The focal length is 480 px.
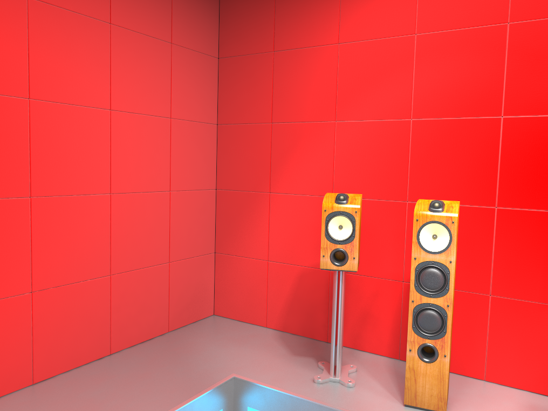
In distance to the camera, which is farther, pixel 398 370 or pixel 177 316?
pixel 177 316

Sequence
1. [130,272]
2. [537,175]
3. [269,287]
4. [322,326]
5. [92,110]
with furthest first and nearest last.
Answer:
[269,287] → [322,326] → [130,272] → [92,110] → [537,175]

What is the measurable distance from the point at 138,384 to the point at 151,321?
0.69 meters

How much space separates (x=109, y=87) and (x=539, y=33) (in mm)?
2393

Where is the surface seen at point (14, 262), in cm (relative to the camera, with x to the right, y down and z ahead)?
(-131, 29, 242)

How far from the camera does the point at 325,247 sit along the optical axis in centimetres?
260

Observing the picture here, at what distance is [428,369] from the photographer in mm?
2364

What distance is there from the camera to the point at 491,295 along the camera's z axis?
106 inches

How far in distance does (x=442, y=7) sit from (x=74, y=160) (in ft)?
7.43

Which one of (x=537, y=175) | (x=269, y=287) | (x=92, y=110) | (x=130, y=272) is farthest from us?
(x=269, y=287)

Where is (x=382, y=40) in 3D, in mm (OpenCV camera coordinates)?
(668, -1021, 2955)

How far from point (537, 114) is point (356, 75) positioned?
1.07 metres

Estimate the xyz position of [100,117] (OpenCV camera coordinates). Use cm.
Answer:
(-101, -51, 279)

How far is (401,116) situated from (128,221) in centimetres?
182

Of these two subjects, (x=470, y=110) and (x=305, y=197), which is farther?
(x=305, y=197)

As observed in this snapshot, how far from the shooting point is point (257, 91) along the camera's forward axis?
347 cm

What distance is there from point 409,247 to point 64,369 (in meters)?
2.13

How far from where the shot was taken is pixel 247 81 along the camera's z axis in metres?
3.51

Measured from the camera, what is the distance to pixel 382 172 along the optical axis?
3.00 metres

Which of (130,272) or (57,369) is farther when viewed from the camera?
(130,272)

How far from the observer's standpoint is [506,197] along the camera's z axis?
8.63ft

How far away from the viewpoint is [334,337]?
2.67m

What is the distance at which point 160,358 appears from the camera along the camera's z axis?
9.64 feet
